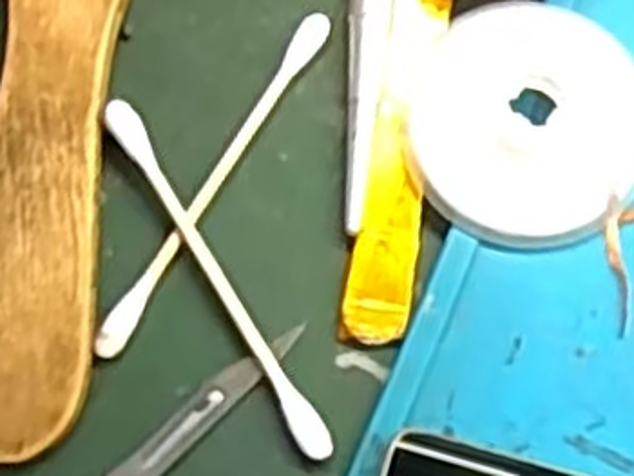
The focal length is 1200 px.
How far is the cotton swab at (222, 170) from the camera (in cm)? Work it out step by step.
Edges: (325, 14), (98, 359)
Actual size ≈ 7.3 cm
Size in pixels = sqrt((325 - 98)^2 + (359 - 14)^2) = 413 px
Distance from the camera = focal length * actual size / size in pixels = 1200 * 7.3 / 413 = 21.2 cm
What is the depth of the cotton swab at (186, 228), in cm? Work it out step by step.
Edges: (109, 100), (326, 461)
Actual size ≈ 7.2 cm
Size in pixels = sqrt((326 - 109)^2 + (461 - 100)^2) = 421 px
Distance from the camera = focal length * actual size / size in pixels = 1200 * 7.2 / 421 = 20.5 cm
